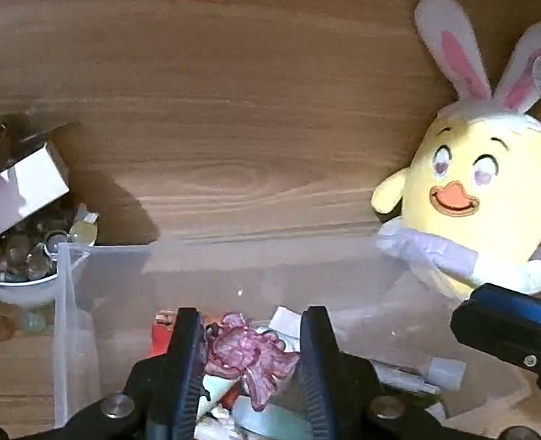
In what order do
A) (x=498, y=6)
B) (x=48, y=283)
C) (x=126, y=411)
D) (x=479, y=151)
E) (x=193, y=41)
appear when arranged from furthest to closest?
(x=498, y=6) > (x=479, y=151) > (x=193, y=41) > (x=48, y=283) > (x=126, y=411)

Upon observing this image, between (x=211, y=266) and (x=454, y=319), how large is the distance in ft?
0.547

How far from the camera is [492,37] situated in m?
0.399

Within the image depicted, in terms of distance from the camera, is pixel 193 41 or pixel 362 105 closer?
pixel 193 41

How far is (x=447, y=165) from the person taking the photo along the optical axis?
1.196 feet

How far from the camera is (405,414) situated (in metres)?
0.077

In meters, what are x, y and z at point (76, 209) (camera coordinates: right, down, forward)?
(-0.143, -0.008, 0.311)

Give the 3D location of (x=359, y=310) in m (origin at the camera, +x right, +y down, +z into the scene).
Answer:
(0.076, 0.077, 0.374)

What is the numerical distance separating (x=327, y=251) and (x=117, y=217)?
18.0cm

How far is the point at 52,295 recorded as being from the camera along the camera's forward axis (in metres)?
0.271

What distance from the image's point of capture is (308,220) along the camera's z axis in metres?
0.454

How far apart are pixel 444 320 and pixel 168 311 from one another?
0.643 ft

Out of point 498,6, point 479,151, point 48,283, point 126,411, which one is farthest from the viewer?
point 498,6

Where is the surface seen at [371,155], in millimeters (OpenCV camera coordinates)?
(101, -64, 437)

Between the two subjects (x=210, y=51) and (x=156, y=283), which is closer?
(x=156, y=283)

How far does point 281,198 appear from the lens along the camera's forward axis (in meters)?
0.427

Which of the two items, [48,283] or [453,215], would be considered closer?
[48,283]

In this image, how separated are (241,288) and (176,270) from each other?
0.053 meters

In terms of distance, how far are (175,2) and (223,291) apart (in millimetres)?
209

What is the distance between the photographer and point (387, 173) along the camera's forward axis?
18.04 inches

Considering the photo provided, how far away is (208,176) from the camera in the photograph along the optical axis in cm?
38.4

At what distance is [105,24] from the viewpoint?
0.922ft

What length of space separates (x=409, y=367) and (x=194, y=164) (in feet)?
0.765
